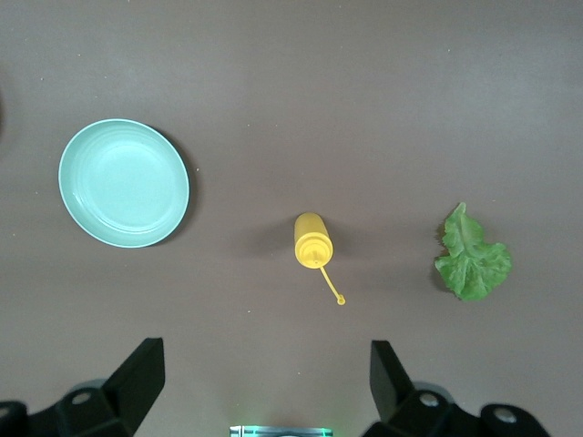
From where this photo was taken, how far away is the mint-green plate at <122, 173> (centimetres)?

Estimated at 55.1 centimetres.

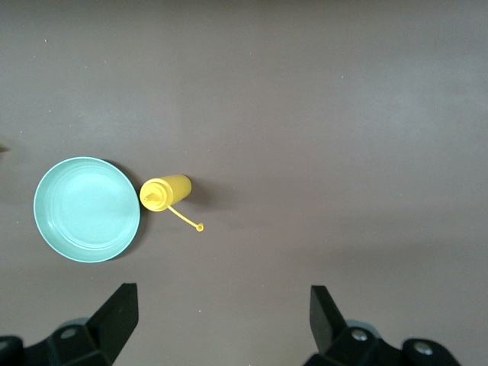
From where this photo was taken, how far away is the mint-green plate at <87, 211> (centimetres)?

Estimated at 56.1 centimetres.

